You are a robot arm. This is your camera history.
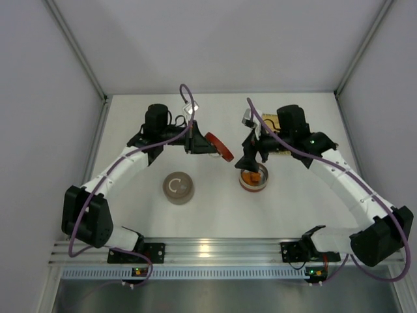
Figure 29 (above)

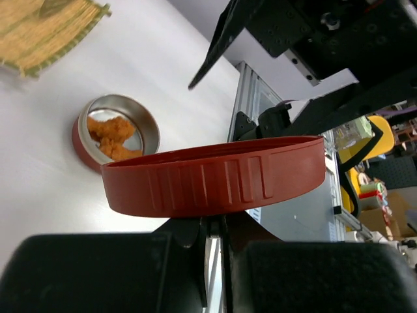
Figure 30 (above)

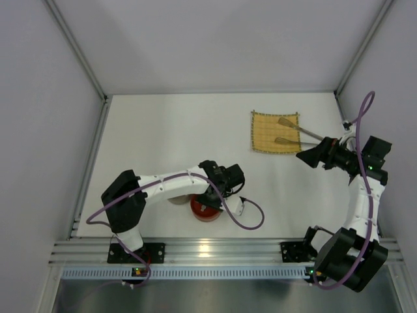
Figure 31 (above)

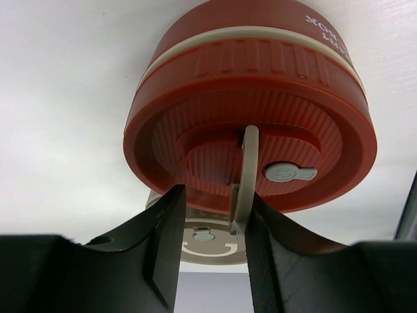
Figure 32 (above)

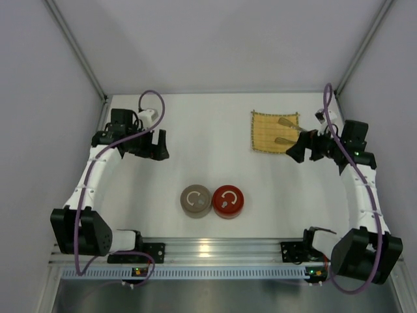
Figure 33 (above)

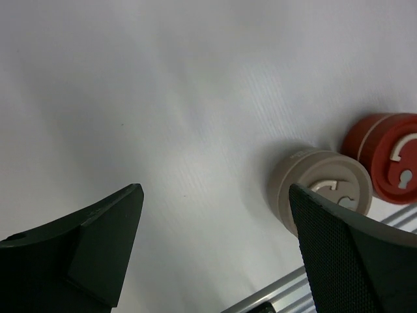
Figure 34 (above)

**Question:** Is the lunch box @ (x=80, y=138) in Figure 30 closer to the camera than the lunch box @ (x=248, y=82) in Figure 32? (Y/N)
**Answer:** N

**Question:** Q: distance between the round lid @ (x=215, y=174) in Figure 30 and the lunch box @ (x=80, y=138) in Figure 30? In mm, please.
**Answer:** 287

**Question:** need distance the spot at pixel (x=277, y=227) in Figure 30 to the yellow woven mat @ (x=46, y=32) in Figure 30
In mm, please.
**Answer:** 587

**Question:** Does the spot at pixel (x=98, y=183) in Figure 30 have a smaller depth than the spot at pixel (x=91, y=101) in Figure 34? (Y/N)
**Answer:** N

